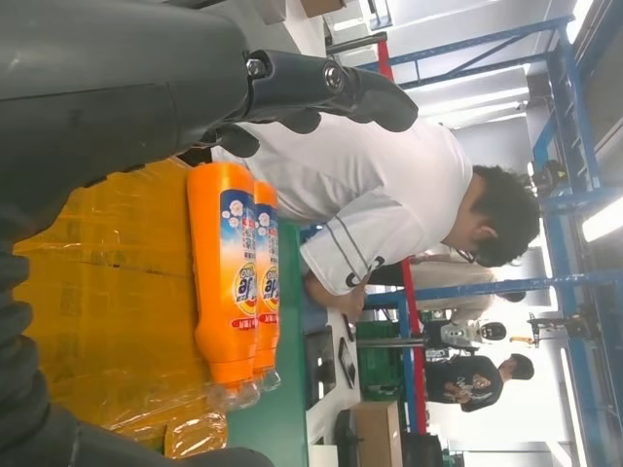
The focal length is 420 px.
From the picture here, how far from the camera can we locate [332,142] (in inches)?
30.92

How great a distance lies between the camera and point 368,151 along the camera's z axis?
0.789 m

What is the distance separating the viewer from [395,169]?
800 millimetres

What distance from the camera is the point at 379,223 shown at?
2.597 feet

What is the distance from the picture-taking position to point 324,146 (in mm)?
787

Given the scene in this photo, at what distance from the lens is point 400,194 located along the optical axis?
0.801 meters

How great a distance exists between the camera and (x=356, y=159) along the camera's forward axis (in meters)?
0.791

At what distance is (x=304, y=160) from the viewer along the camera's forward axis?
2.597ft
